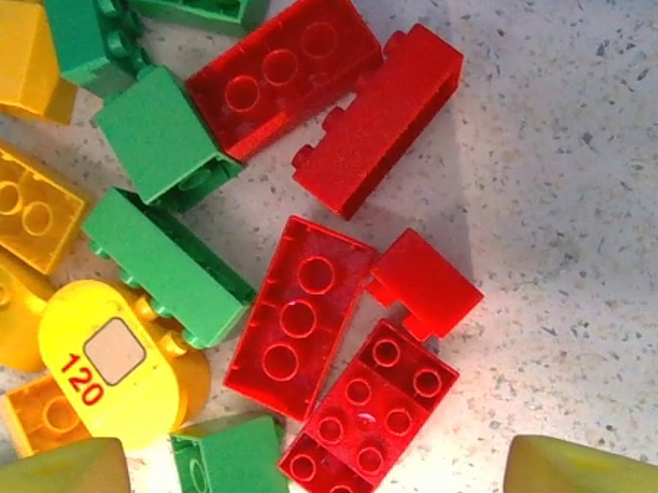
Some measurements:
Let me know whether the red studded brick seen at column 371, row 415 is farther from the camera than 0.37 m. no
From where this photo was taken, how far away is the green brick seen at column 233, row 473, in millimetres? 192
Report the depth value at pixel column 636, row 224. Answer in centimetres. 20.0
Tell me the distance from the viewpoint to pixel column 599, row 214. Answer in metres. 0.202
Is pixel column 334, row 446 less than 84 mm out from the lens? no
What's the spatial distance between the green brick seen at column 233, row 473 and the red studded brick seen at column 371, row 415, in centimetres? 5.1
